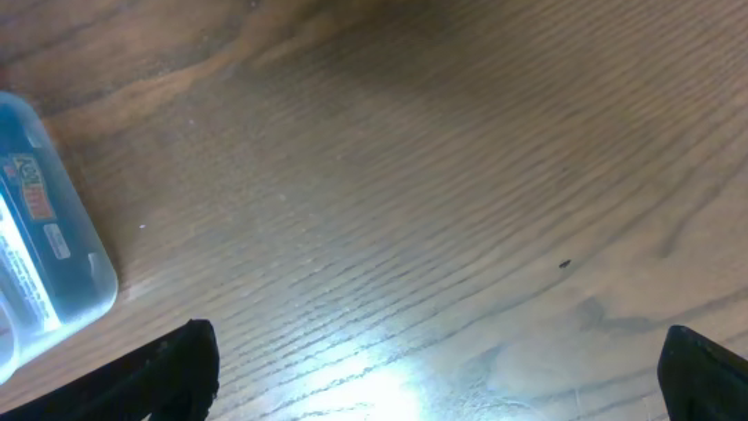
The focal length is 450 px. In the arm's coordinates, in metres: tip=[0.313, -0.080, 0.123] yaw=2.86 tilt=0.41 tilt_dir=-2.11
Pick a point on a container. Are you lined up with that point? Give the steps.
Container: at (57, 271)
Where the gripper would land: (410, 256)
Error right in the image ≈ -0.150 m
Error up in the image ≈ -0.001 m
Image right, in the arm's axes = (cos(yaw), sin(yaw)) = (cos(2.86), sin(2.86)) = (-0.961, 0.278)
Image up, in the arm's axes = (-sin(yaw), cos(yaw)) = (-0.278, -0.961)
Move = error right × image right + error up × image up = -0.150 × (-0.961, 0.278) + (-0.001) × (-0.278, -0.961) = (0.144, -0.041) m
New position = tip + move = (0.313, -0.080) + (0.144, -0.041) = (0.457, -0.121) m
Length of the move = √(0.144² + (-0.041)²) = 0.150 m
Lined up (within 0.02 m)? 0.150 ≥ 0.02, so no
